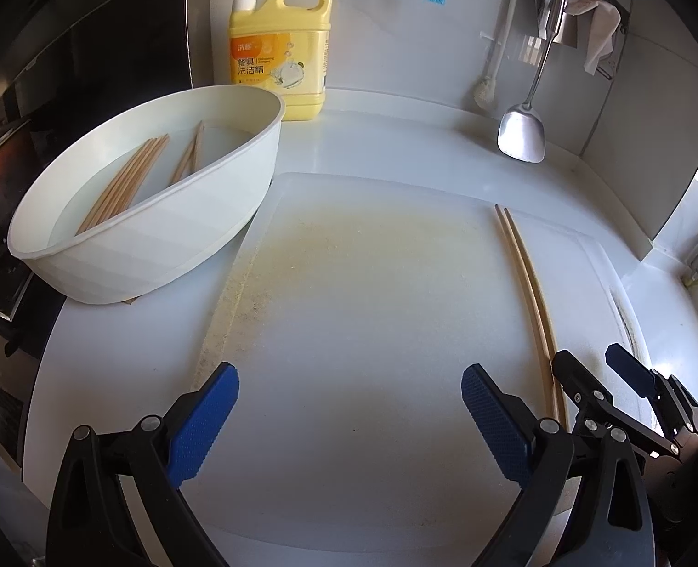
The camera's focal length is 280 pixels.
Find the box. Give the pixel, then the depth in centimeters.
I can't see the box here.
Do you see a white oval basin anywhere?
yep
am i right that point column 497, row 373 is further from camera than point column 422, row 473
yep
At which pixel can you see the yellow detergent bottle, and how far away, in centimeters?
column 279, row 53, 26.6cm
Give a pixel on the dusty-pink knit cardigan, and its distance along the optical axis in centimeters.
There isn't a dusty-pink knit cardigan in this view.
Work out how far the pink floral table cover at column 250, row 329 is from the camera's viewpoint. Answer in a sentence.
I can't see the pink floral table cover here.
